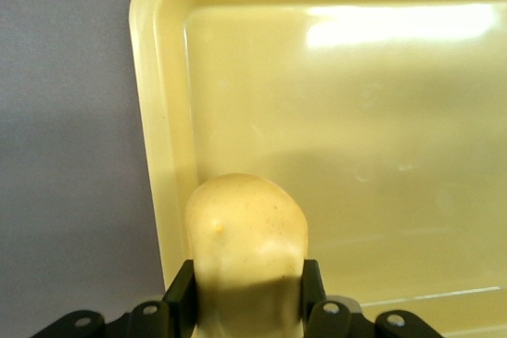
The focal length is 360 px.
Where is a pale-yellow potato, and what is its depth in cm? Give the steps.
Pixel: (245, 252)
Endpoints: (195, 275), (301, 275)
Apparent size = 301 - 195 = 106 px
True size ≈ 4.4 cm
Distance from the camera = focal length × true size / apparent size = 360 × 4.4 / 106 = 14.9 cm
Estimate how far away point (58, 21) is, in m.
0.214
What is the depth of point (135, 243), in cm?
25.1
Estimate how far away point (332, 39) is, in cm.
23.5
